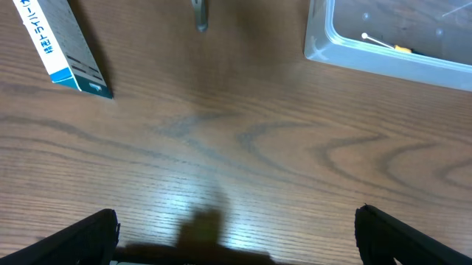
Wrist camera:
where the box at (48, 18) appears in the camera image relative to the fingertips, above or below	above
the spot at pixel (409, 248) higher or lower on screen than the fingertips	lower
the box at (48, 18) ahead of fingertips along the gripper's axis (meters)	0.196
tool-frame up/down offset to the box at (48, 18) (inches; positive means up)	2.8
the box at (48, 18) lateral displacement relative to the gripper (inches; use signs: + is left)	7.5
